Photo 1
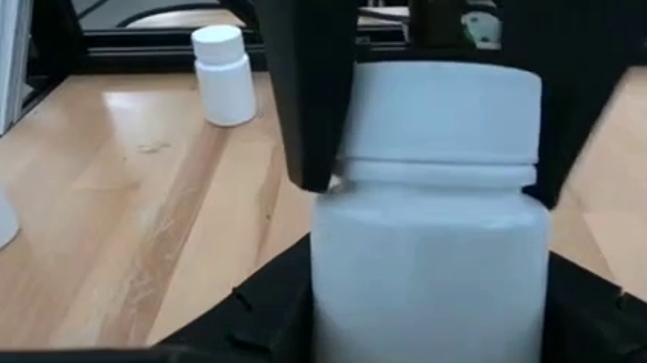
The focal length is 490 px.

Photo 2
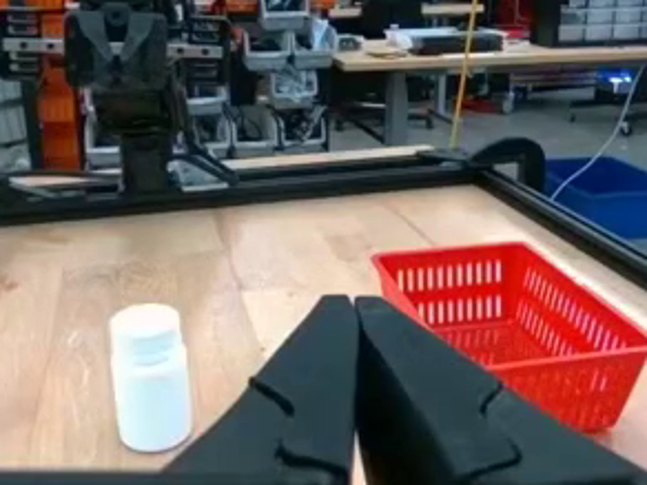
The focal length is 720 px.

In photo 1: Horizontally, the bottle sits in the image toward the right.
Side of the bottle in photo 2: left.
